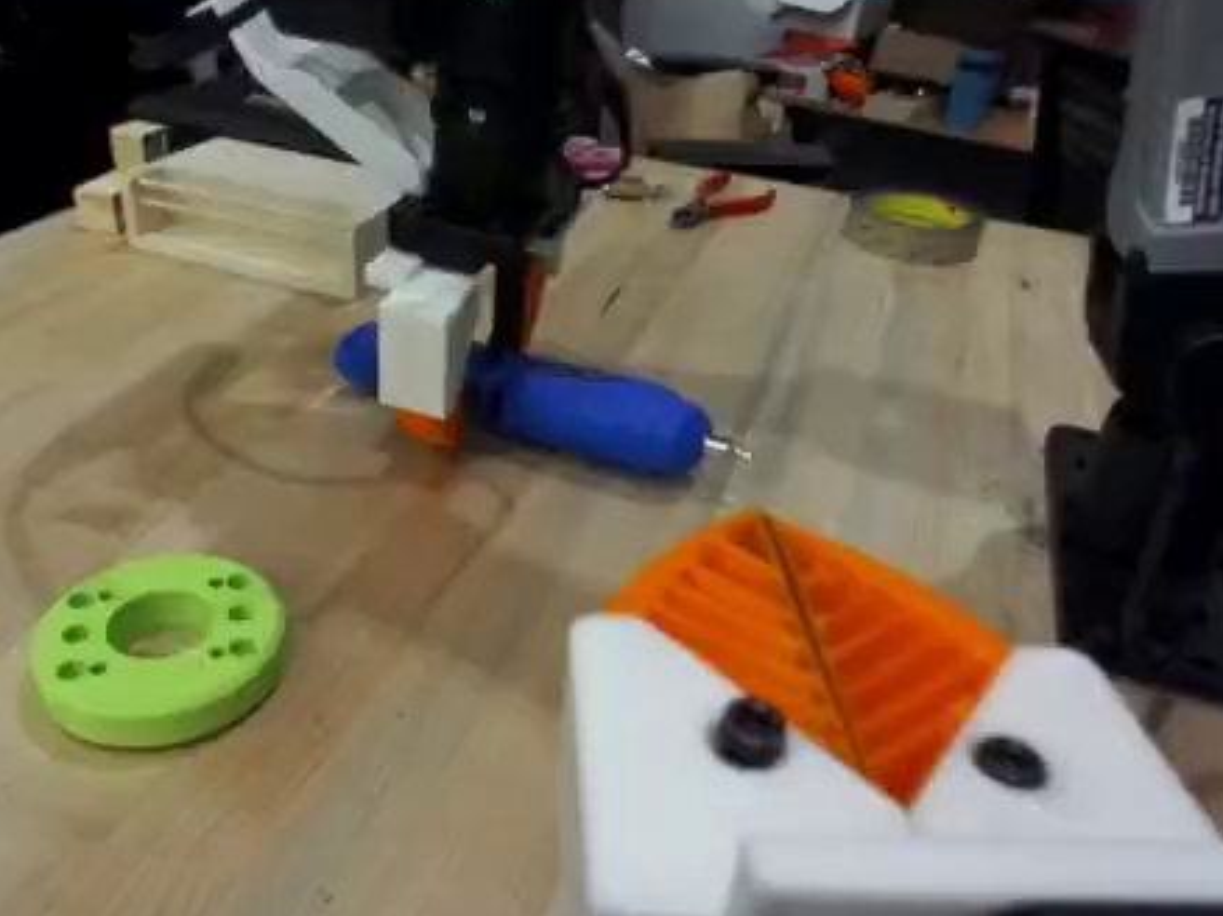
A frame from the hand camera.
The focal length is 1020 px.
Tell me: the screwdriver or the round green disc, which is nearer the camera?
The round green disc, by the look of it.
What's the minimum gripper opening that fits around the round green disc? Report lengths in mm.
Best guess: 87 mm.
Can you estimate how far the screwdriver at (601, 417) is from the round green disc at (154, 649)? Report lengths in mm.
229 mm
